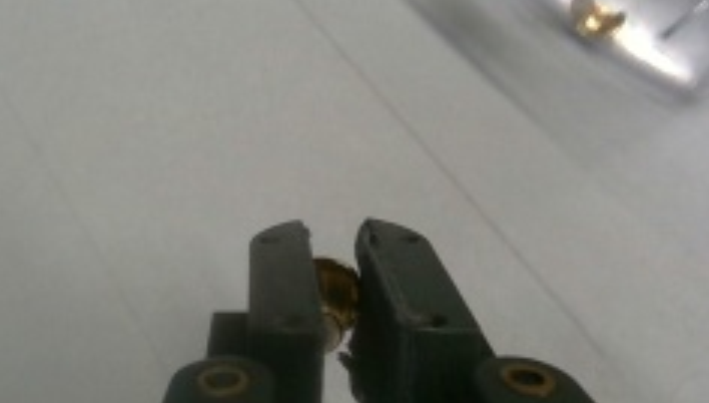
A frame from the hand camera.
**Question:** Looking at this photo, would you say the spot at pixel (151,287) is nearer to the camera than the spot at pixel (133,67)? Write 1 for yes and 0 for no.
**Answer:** 1

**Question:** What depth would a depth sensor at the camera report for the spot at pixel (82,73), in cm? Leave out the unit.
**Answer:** 19.3

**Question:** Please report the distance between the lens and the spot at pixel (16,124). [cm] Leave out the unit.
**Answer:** 18.5

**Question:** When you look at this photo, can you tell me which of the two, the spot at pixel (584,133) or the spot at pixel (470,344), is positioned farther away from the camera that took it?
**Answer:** spot at pixel (584,133)

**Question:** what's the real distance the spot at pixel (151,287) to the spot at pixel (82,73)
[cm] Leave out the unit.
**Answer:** 7.3

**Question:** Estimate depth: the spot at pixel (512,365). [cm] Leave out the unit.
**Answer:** 7.6

